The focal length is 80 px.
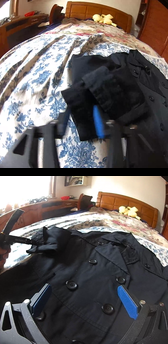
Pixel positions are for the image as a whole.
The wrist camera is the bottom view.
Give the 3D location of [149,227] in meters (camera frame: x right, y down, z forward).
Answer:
(1.213, -0.613, 1.014)

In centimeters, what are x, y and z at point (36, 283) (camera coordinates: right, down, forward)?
(-10.8, 5.2, 15.4)

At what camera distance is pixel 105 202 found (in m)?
1.427

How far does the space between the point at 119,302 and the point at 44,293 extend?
0.145 metres

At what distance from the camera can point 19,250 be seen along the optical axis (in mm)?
276

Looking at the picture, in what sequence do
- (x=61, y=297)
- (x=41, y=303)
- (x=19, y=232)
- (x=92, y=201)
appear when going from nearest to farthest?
(x=41, y=303) < (x=61, y=297) < (x=19, y=232) < (x=92, y=201)

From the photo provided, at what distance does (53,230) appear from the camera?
263 millimetres

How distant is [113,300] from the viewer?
145mm

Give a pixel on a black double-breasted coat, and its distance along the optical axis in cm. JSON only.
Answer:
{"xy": [87, 274], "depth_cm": 20.3}

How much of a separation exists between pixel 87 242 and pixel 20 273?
0.275m

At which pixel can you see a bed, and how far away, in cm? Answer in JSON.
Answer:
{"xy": [151, 248], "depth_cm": 39.4}

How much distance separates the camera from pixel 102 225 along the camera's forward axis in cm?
59.6

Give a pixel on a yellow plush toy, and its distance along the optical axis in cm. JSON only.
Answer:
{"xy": [129, 210], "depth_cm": 118.1}

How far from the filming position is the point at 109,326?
0.095 meters

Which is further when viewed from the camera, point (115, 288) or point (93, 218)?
point (93, 218)

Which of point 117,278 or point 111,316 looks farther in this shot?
point 117,278

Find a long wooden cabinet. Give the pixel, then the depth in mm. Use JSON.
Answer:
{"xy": [37, 211], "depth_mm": 906}

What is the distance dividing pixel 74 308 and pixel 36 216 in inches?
52.41

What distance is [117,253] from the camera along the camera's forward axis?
0.946 feet

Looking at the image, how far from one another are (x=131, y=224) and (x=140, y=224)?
0.783 feet

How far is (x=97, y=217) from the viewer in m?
0.885
